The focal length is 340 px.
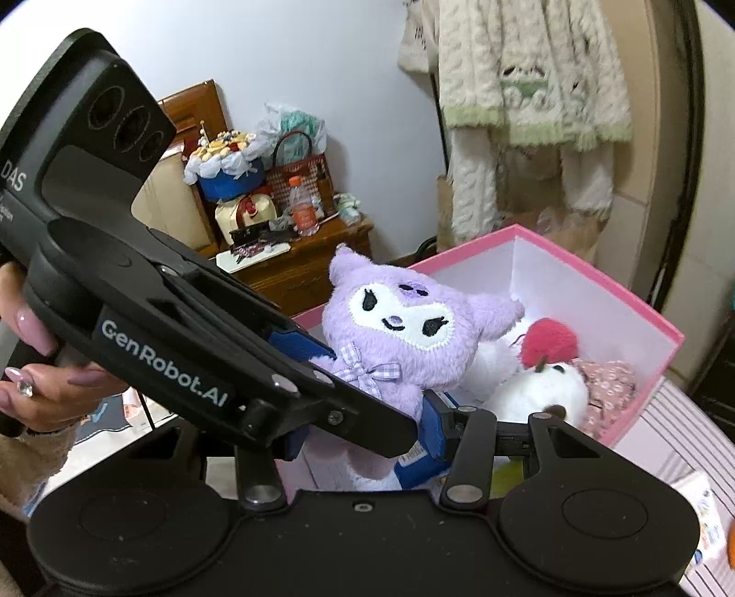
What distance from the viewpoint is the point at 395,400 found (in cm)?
13.8

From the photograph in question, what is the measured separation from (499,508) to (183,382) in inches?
2.74

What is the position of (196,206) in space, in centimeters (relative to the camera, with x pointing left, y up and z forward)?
(51.7, 35.2, 94.4)

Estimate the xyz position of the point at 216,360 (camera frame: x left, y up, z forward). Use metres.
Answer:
(0.032, -0.009, 0.070)

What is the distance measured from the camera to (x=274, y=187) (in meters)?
1.014

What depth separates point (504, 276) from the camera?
0.349 m

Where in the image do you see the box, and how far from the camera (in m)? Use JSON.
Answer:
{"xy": [597, 275], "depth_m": 0.242}

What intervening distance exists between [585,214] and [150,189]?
4.521 ft

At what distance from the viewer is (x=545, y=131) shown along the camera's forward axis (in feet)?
2.010

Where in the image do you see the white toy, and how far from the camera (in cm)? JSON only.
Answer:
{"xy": [542, 390], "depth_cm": 21.3}

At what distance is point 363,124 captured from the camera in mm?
1128

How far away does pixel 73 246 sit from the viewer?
0.060m

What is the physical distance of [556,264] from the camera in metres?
0.284

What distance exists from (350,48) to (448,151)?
0.572 meters

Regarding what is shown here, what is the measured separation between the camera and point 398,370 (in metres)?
0.139

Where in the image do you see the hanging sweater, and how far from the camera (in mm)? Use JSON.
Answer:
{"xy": [528, 92], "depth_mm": 568}

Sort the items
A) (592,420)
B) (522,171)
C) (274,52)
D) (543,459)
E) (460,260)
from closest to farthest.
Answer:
(543,459), (592,420), (460,260), (274,52), (522,171)

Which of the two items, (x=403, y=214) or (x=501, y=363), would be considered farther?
(x=403, y=214)

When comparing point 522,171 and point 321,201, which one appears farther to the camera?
point 522,171

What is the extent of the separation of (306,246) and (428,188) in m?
0.709
